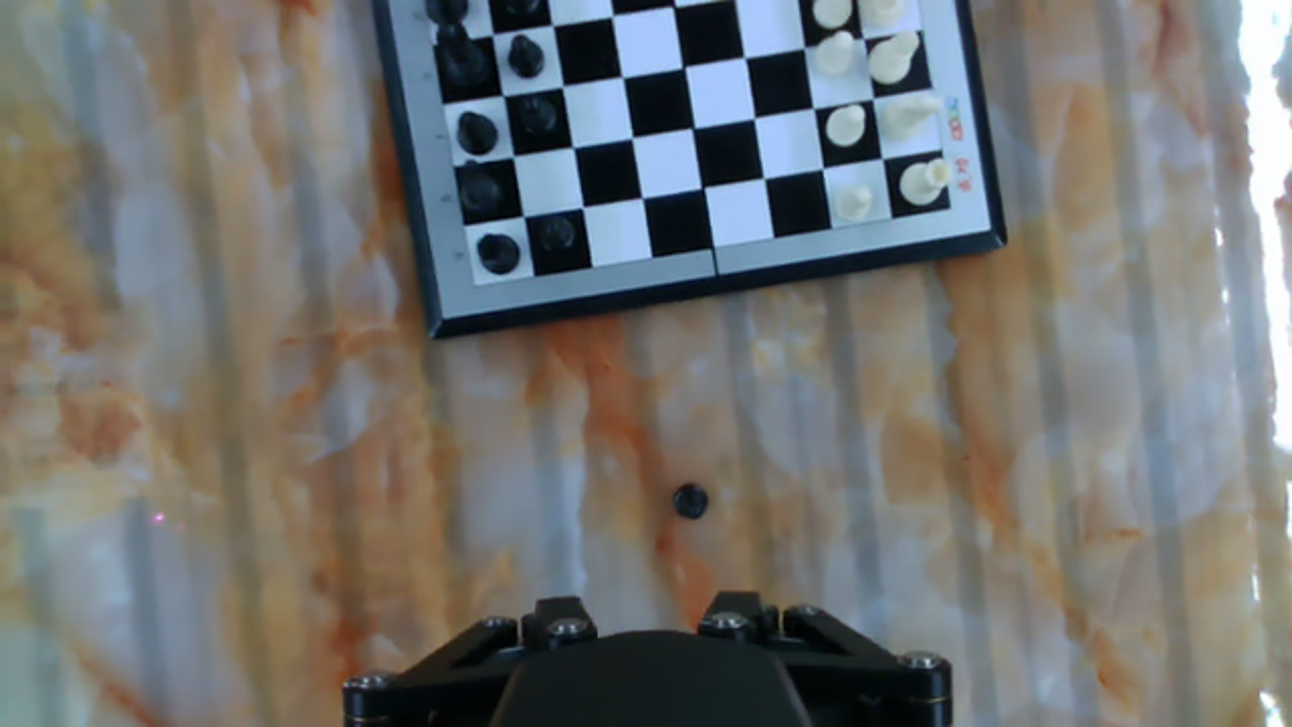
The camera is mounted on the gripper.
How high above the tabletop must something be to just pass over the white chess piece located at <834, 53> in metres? 0.02 meters
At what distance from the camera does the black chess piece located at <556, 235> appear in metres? 0.33 meters
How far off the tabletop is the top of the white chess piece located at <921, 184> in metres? 0.04 meters
